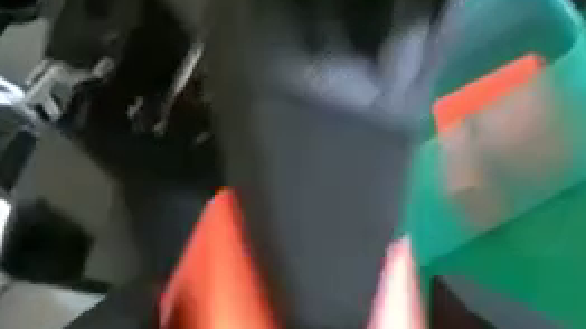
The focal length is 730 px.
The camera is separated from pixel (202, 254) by 0.095 metres.
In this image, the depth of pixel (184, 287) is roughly 0.097 metres.
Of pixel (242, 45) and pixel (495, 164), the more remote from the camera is pixel (495, 164).
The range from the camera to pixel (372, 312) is 0.089 metres.
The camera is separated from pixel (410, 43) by 0.114 metres.
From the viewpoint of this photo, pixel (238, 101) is 0.102 metres away.
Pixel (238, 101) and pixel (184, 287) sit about 0.027 metres from each other.
